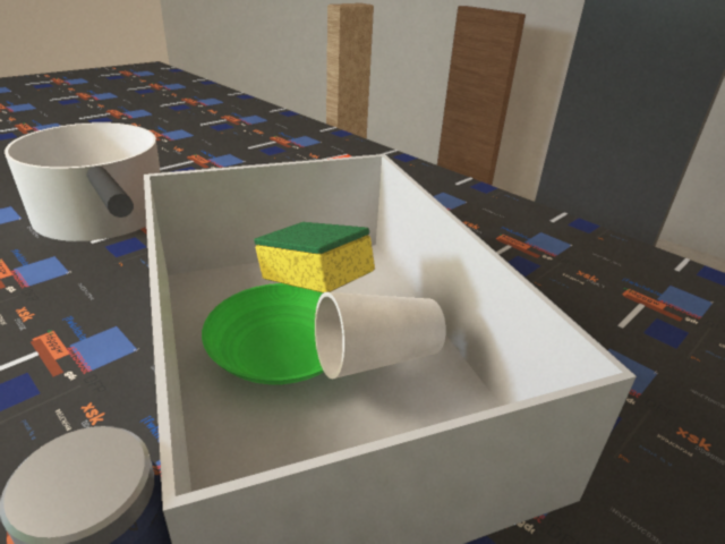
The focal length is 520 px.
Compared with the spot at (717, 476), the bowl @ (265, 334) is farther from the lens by 10 cm.
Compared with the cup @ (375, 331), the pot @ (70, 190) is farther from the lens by 21 cm.
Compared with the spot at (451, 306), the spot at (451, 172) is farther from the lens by 40 cm.
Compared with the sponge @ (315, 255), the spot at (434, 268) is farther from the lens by 11 cm.
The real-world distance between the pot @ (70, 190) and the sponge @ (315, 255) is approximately 37 cm.
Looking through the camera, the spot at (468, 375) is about 46 cm away.
